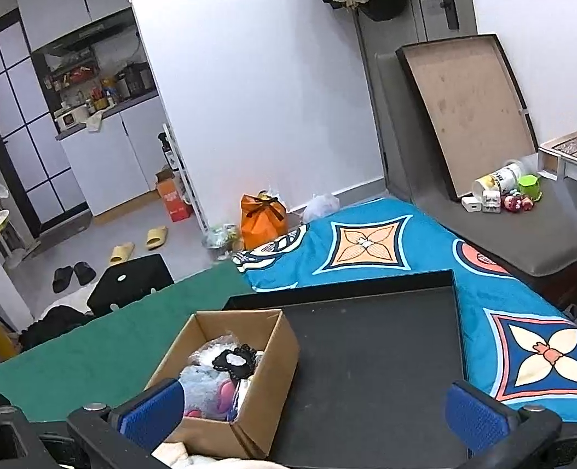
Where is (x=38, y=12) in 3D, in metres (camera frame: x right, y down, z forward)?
(-1.775, -1.629, 2.183)

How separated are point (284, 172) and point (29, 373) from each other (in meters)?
1.381

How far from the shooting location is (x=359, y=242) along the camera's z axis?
2.746 ft

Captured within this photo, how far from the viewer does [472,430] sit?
98 mm

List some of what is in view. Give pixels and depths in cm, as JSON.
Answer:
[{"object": "brown cardboard box", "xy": [263, 418], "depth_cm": 44.3}, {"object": "blue patterned sheet", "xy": [548, 350], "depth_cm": 45.6}, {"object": "black tray", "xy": [373, 360], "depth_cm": 55.2}, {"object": "pale blue plush", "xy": [201, 382], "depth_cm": 49.7}]

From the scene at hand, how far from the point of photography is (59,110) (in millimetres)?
2702

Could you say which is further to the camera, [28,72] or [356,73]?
[28,72]

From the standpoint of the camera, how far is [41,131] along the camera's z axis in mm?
2852

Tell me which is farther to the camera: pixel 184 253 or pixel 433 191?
pixel 184 253

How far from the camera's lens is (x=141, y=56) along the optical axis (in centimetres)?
284.7

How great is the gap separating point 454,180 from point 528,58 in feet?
1.444

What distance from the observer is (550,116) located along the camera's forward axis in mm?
912

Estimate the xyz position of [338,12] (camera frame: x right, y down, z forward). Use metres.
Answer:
(0.208, -1.013, 1.643)

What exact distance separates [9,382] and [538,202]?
4.360ft

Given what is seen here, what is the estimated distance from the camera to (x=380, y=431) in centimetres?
44.5

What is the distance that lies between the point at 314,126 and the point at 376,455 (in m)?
1.606

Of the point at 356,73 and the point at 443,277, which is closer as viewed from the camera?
the point at 443,277

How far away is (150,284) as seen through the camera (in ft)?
4.766
